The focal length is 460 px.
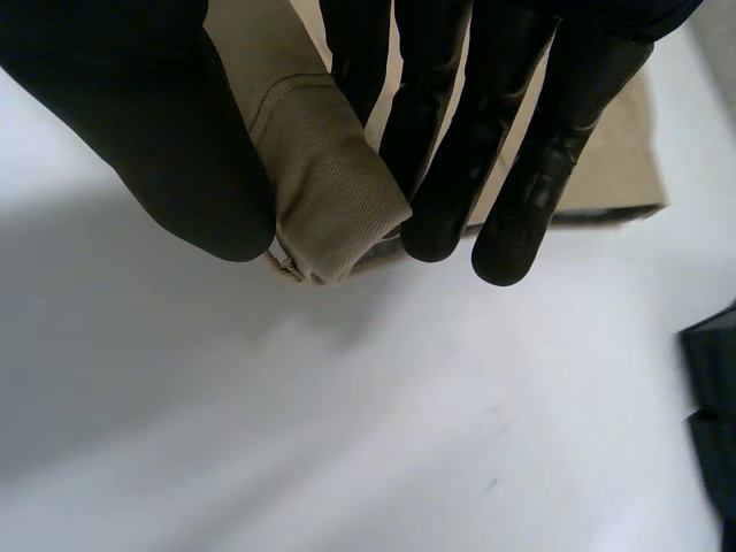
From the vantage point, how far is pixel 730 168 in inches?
20.54

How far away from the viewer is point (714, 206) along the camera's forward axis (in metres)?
0.459

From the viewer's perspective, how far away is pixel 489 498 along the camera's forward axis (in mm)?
213

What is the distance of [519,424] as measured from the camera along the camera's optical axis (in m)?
0.235

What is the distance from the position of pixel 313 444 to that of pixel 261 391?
29 mm

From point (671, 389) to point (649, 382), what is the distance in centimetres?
2.8

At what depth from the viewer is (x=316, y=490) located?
171 millimetres

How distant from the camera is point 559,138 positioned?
11.5 centimetres

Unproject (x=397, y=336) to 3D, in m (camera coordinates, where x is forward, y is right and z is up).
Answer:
(0.208, 0.015, -0.029)

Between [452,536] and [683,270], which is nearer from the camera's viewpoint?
[452,536]

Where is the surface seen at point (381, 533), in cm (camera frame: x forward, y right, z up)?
(18.0, 0.7, -10.4)

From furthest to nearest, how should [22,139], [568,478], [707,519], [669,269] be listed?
[669,269] → [707,519] → [568,478] → [22,139]

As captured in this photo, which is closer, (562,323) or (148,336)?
(148,336)

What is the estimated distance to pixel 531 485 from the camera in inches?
9.03

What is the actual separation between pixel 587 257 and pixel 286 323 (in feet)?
0.733

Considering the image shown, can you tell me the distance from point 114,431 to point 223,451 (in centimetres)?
3.6

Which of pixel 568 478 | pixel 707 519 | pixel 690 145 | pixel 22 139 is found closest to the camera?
pixel 22 139

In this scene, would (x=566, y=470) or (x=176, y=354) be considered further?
(x=566, y=470)

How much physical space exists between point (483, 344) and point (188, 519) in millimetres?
155

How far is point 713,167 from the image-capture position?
0.489m

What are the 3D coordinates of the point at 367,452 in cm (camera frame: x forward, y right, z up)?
(18.5, 0.1, -7.4)

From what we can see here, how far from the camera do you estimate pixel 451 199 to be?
127mm

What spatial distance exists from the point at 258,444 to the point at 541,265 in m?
0.198
